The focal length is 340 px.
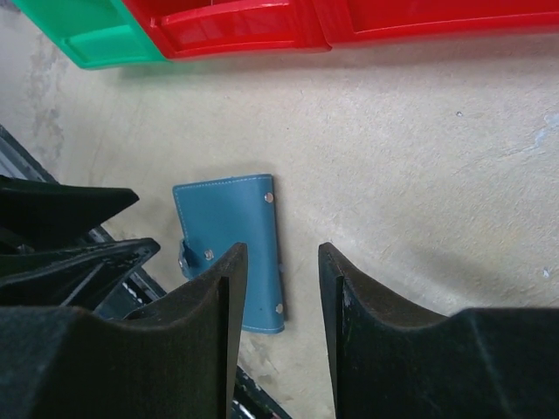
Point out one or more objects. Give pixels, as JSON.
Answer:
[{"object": "card holder", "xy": [238, 236]}]

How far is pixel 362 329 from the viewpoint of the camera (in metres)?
0.067

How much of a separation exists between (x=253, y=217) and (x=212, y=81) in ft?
0.351

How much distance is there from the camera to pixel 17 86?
1.492 feet

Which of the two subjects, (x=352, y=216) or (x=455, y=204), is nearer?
(x=455, y=204)

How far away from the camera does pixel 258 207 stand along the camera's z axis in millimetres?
216

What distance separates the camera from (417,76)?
168 mm

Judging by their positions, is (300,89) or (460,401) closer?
(460,401)

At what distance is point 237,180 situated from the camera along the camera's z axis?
220mm

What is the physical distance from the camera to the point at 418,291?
180 millimetres

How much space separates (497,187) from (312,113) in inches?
4.15

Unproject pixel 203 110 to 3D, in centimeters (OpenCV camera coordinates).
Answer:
(-6.2, -7.8, 25.6)

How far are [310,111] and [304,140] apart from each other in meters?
0.018

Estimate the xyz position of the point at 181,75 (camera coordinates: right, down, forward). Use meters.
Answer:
(-0.081, -0.108, 0.265)

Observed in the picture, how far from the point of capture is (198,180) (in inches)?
10.58

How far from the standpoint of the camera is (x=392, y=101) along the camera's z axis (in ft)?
0.577

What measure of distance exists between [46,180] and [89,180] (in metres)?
0.116

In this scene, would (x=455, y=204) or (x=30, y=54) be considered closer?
(x=455, y=204)
